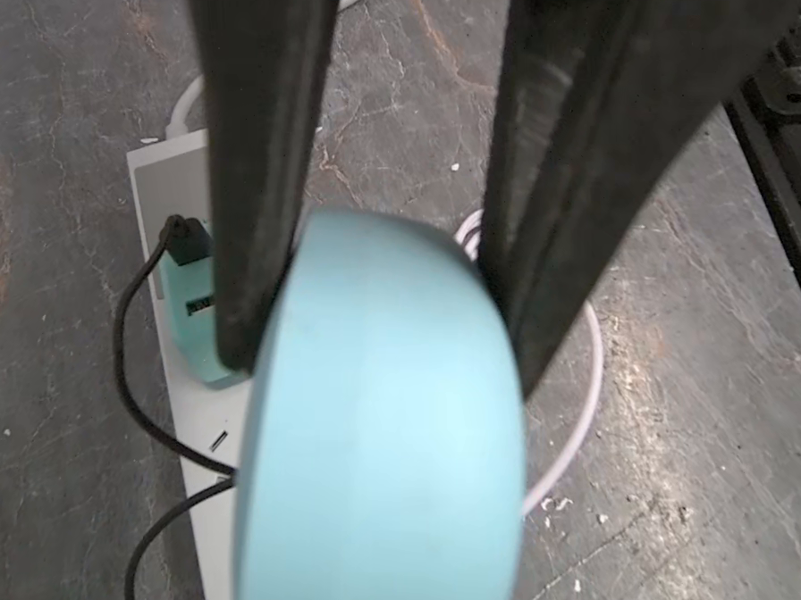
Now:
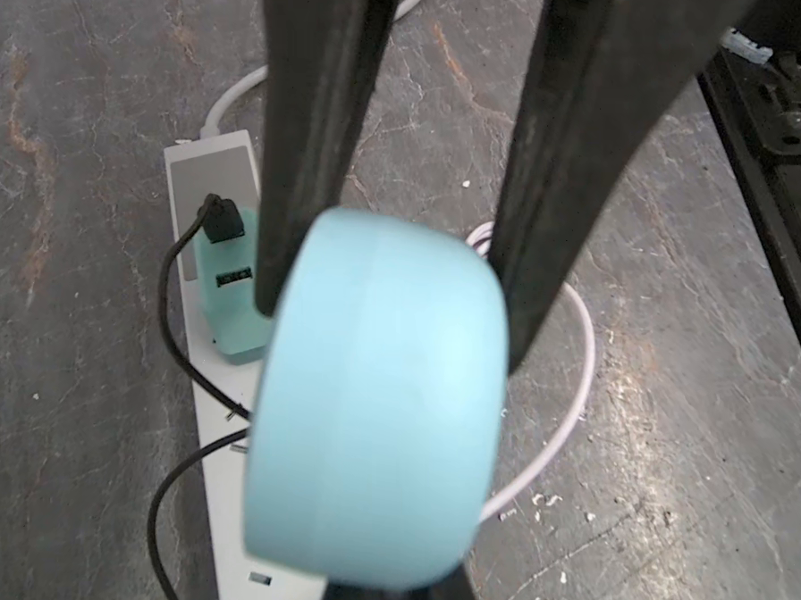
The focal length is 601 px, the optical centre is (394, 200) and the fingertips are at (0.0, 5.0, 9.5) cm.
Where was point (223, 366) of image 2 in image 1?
[203, 392]
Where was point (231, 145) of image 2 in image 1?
[198, 145]
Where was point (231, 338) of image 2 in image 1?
[208, 368]
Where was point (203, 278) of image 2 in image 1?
[172, 304]
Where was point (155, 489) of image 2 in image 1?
[140, 531]
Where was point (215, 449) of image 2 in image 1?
[200, 500]
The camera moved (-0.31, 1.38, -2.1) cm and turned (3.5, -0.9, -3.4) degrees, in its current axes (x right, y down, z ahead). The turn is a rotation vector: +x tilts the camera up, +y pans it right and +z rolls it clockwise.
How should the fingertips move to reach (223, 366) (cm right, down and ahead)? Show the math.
Match in image 1: (203, 392)
Lens distortion: small
With the camera's turn undone = (203, 392) rotated by (-3.5, 0.9, 3.4) degrees = (197, 420)
Shift in y = 420 - 366 = 54 px
Pixels from centre = 420 - 200 = 220 px
Depth = (focal length * move down - pixels from centre * move ahead) / shift = (601 * 1.38 - 220 * (-2.1)) / 54 = (829.38 - (-462)) / 54 = 1291.38 / 54 = 23.9 cm
Right of the camera ≈ -6.8 cm
Down from the camera ≈ 6.2 cm
From the fingertips = (right, down, depth) - fingertips = (-6.8, 6.2, 23.9) - (0.0, 5.0, 9.5) = (-6.8, 1.2, 14.4) cm
Would the fingertips close on that exact spot? no
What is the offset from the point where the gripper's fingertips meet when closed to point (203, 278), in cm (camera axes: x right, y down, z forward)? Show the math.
Match in image 1: (172, 304)
Lens distortion: small
With the camera's turn undone = (172, 304) rotated by (-3.5, 0.9, 3.4) degrees = (173, 328)
Shift in y = 328 - 278 = 50 px
Pixels from centre = 328 - 200 = 128 px
Depth = (focal length * move down - pixels from centre * move ahead) / shift = (601 * 1.38 - 128 * (-2.1)) / 50 = (829.38 - (-268.8)) / 50 = 1098.18 / 50 = 22.0 cm
Right of the camera ≈ -7.0 cm
Down from the camera ≈ 2.7 cm
From the fingertips = (right, down, depth) - fingertips = (-7.0, 2.7, 22.0) - (0.0, 5.0, 9.5) = (-7.0, -2.3, 12.5) cm
Would the fingertips close on that exact spot? no
